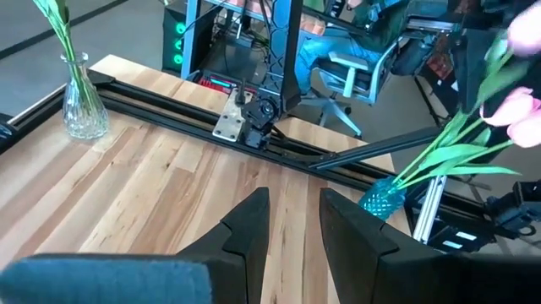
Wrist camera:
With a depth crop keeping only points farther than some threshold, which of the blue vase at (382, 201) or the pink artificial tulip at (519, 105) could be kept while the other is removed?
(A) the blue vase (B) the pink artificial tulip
(A) the blue vase
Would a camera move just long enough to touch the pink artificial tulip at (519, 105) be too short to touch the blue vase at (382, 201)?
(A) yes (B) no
(A) yes
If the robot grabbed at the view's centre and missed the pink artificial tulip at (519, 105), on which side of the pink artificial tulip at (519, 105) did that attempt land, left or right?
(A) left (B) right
(A) left
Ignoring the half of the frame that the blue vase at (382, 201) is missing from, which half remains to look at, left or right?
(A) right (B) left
(A) right
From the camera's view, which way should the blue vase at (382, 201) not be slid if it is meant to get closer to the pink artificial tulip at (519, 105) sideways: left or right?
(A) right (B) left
(B) left
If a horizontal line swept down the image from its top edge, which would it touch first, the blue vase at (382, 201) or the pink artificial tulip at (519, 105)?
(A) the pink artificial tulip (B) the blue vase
(A) the pink artificial tulip
